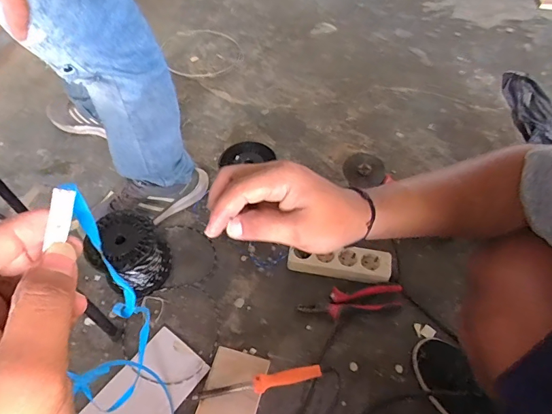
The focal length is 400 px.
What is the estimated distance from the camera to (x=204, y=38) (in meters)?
1.264

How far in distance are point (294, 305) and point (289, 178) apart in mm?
512

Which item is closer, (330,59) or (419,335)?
(419,335)

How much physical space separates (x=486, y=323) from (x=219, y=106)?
2.930 feet

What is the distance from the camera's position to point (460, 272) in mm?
789

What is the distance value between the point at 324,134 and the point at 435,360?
58.5cm

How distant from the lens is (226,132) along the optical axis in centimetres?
104.2

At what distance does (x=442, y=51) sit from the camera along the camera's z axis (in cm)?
123.2

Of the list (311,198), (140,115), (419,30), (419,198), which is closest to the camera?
(311,198)

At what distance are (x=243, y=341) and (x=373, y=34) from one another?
1.055m

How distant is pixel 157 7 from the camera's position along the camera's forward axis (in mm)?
1431

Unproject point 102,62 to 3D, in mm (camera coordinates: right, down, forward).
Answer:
(-233, -194, 534)

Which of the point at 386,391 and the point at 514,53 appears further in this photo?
the point at 514,53

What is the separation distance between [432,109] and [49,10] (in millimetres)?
941

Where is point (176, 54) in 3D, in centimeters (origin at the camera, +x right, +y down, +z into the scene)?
(-31.0, -47.4, 124.1)

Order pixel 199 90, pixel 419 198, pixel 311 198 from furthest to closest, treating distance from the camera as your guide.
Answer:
pixel 199 90
pixel 419 198
pixel 311 198

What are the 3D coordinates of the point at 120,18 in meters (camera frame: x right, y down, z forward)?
(-0.197, -0.239, 0.505)

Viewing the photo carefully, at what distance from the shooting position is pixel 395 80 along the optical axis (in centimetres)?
117.2

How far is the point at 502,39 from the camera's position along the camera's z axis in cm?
128.3

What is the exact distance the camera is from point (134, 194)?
2.700 ft

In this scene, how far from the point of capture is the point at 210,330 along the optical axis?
743 millimetres

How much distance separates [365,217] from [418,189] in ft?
0.227

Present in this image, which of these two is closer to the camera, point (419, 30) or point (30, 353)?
point (30, 353)
